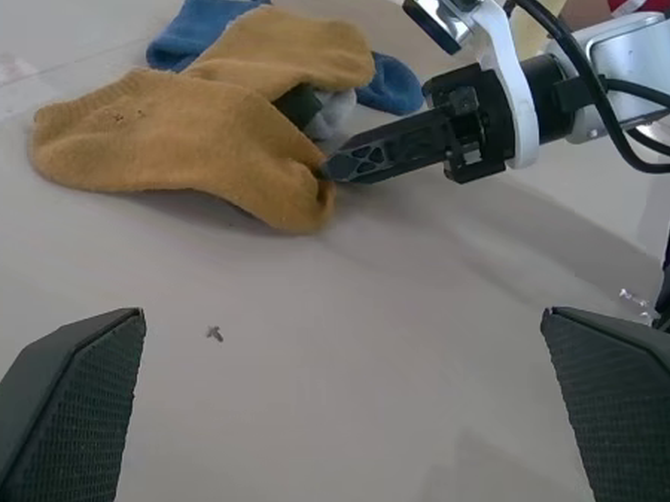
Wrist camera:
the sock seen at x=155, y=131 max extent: 159 mm.
